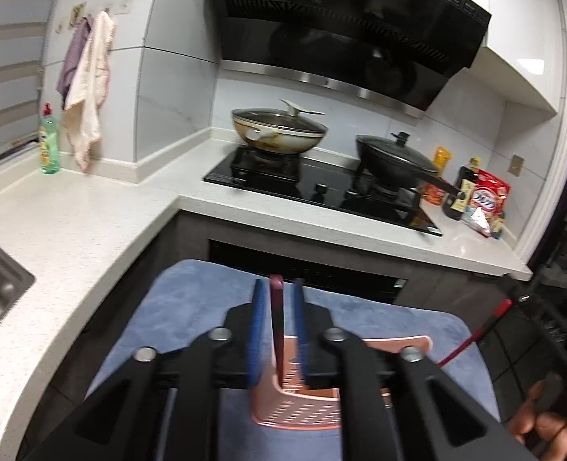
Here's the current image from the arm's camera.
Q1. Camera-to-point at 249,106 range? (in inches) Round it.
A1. 39 inches

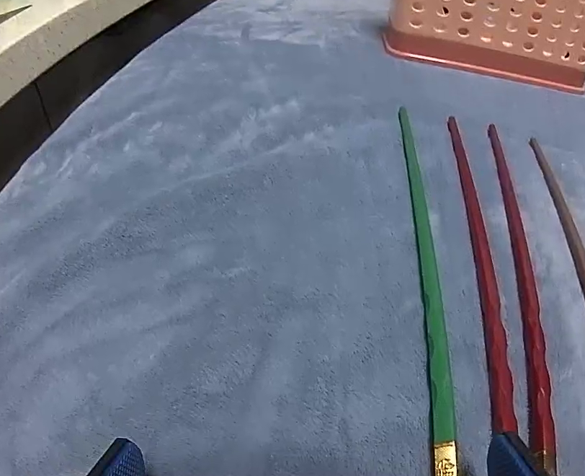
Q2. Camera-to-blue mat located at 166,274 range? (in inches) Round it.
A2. 7 inches

